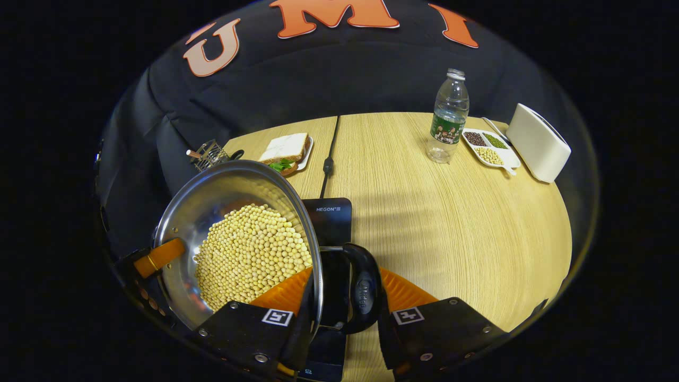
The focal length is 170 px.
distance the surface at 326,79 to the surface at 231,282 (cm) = 55.2
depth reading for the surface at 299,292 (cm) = 9.6
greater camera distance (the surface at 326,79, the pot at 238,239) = surface at 326,79
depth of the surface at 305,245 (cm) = 16.8
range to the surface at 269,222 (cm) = 19.7
